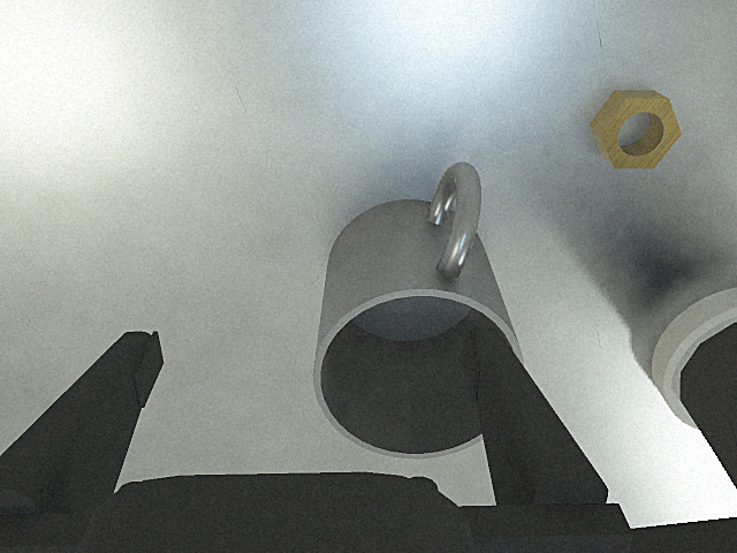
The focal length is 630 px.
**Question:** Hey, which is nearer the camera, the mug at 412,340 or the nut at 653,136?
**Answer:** That's the nut.

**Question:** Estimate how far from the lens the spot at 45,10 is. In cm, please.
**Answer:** 27.9 centimeters from the camera.

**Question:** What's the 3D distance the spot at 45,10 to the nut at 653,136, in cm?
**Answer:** Roughly 28.0 centimeters in a straight line.

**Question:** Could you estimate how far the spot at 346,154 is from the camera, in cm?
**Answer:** The spot at 346,154 sits about 30.9 centimeters away.

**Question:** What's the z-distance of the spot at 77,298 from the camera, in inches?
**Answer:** The spot at 77,298 sits about 13.7 inches away.

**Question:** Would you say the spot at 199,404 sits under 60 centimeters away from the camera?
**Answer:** Yes.

